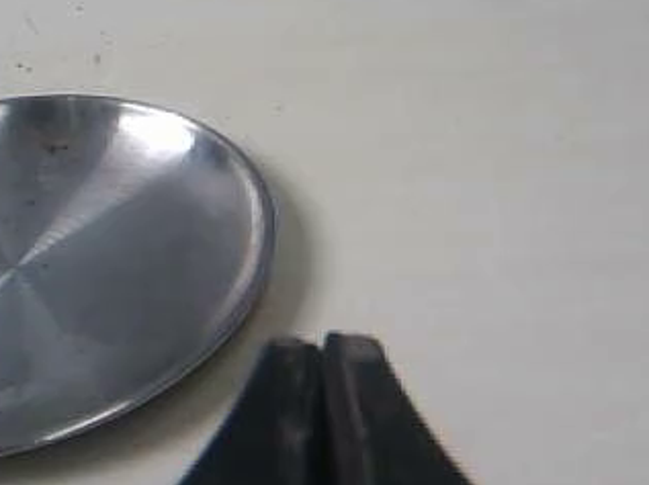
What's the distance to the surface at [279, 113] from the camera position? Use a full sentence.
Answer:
In this image, the depth of the surface at [279, 113] is roughly 48.0 cm.
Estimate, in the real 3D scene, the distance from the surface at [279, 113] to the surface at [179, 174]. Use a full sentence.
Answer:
The Euclidean distance from the surface at [279, 113] to the surface at [179, 174] measures 7.3 cm.
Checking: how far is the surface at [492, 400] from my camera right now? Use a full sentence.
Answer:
The surface at [492, 400] has a depth from the camera of 34.8 cm.
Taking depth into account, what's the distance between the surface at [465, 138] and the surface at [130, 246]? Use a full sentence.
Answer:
The distance from the surface at [465, 138] to the surface at [130, 246] is 16.3 cm.
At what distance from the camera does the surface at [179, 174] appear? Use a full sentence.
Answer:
In camera coordinates, the surface at [179, 174] has a depth of 42.9 cm.
